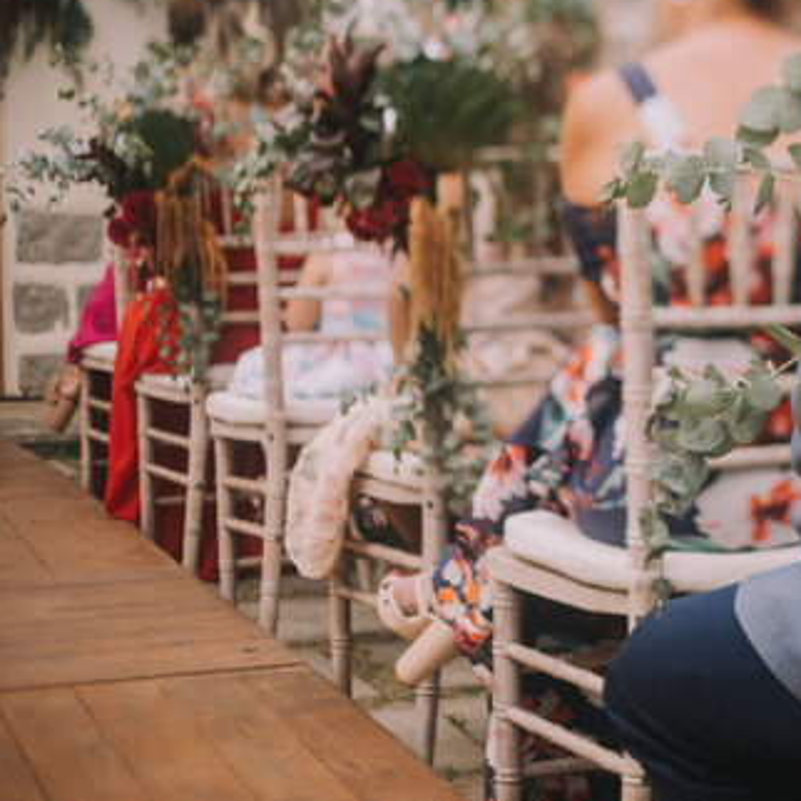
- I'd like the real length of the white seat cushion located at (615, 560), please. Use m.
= 0.34
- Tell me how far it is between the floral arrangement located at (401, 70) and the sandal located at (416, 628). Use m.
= 0.78
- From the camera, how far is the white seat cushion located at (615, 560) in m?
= 2.84
